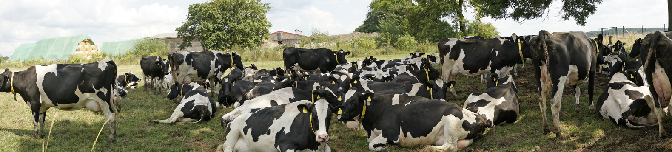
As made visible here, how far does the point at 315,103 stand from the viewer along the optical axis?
6.10 meters

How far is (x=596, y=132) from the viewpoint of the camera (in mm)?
6595

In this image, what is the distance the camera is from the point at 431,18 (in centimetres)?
3722

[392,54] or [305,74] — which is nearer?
[305,74]

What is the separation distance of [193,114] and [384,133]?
168 inches

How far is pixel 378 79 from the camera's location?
37.8 ft

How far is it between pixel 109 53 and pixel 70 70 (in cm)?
5719

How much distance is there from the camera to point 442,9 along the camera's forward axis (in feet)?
118

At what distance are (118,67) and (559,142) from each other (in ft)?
94.2

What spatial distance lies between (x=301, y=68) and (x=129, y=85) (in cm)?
584

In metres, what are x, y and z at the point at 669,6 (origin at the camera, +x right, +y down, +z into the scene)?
(8.54, -1.78, 11.56)

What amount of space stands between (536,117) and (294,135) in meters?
4.53

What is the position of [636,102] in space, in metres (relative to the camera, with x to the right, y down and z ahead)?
(4.31, 0.39, 6.46)

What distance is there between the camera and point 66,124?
891 centimetres

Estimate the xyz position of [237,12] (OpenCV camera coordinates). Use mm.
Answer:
(-9939, -6506, 47571)

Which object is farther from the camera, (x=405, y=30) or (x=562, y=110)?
(x=405, y=30)

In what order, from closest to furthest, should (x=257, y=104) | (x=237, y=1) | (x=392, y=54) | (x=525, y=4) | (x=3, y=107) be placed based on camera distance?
(x=257, y=104), (x=3, y=107), (x=525, y=4), (x=392, y=54), (x=237, y=1)

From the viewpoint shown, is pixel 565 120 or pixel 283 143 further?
pixel 565 120

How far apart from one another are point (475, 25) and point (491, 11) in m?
30.5

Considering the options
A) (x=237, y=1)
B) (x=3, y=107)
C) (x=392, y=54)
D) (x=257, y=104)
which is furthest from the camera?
(x=237, y=1)

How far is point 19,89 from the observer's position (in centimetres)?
759

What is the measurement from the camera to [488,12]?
14519 millimetres

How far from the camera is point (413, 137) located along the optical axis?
21.2 ft
